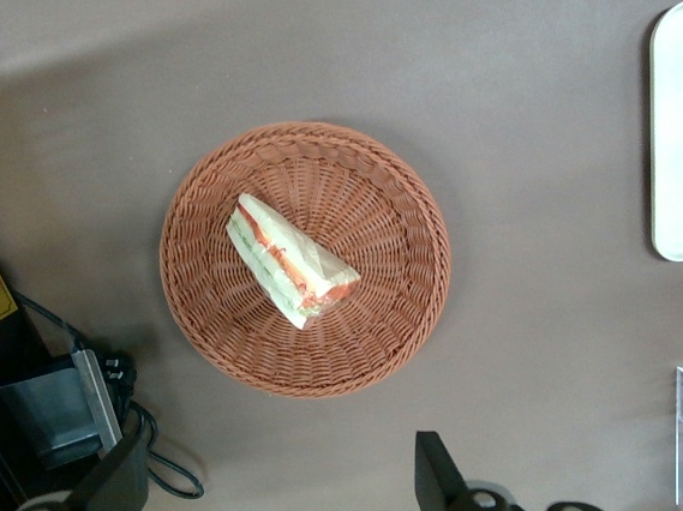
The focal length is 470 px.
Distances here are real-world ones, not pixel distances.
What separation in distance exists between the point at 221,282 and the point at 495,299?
0.311 meters

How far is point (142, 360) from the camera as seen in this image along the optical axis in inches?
21.88

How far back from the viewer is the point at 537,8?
0.456 m

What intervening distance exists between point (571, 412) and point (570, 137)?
0.335 meters

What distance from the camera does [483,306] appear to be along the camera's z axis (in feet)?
1.760

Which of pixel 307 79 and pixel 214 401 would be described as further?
pixel 214 401

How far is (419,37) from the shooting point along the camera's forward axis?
464mm

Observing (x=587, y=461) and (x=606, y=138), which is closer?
(x=606, y=138)

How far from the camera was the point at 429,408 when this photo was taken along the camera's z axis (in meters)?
0.572

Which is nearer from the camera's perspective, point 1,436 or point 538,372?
point 1,436

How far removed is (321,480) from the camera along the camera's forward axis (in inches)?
23.64

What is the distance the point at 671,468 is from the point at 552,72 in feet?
1.724

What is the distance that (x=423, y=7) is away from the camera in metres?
0.457

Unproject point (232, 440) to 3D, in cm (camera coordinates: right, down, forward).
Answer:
(-13.8, 23.5, 58.5)

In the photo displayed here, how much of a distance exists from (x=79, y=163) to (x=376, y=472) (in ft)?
1.666

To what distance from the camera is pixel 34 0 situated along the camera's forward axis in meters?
0.456

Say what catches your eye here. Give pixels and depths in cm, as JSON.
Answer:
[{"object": "basket", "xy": [207, 210], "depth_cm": 47.8}, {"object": "sandwich", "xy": [292, 260], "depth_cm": 44.1}]

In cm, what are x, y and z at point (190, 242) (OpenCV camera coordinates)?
(-15.6, -1.3, 48.2)
